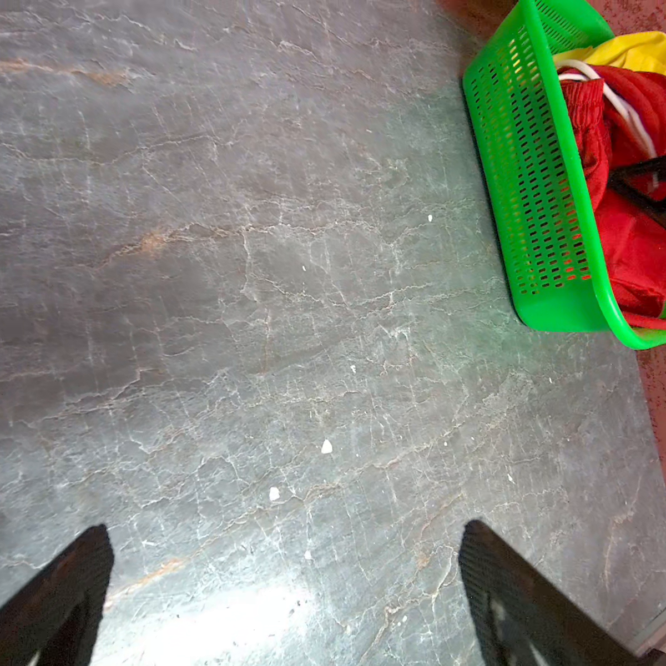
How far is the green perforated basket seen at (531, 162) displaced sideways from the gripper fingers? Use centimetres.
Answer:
For the green perforated basket seen at (531, 162): 25.6 cm right.
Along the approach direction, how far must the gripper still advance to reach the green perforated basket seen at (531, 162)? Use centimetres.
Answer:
That'd be 34.8 cm.
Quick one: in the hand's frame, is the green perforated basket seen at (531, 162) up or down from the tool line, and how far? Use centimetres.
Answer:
In the tool frame, the vertical correction needed to align with the green perforated basket seen at (531, 162) is 6.0 cm up.
